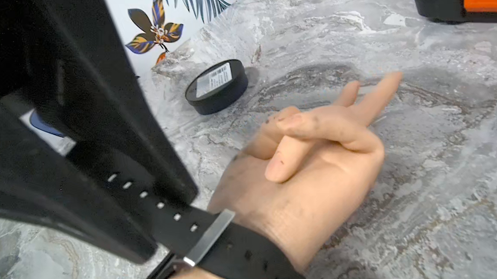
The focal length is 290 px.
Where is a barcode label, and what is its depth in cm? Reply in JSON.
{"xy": [213, 80], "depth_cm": 34.3}
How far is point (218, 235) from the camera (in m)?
0.101
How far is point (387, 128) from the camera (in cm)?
21.3
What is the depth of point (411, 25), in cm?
29.7
